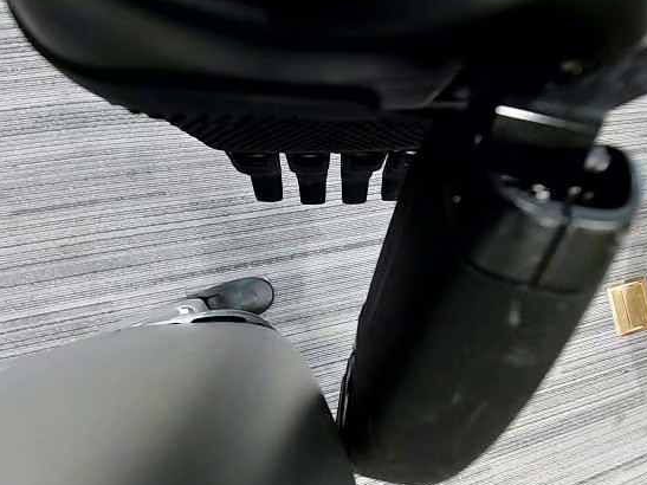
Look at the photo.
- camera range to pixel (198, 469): 10.2 cm
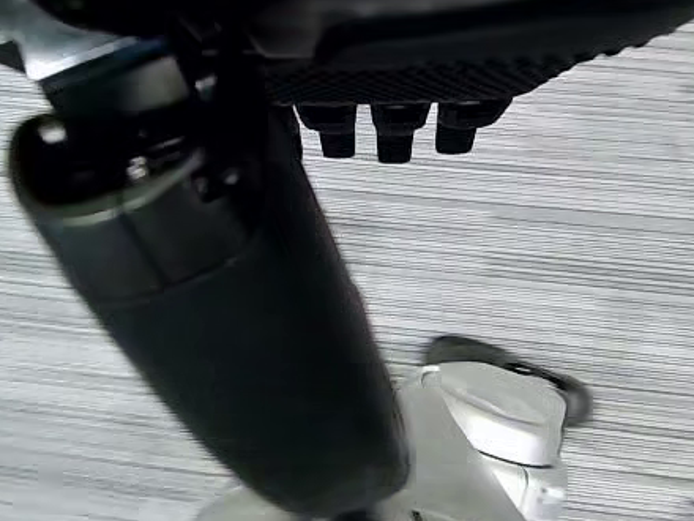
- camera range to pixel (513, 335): 60.4 cm
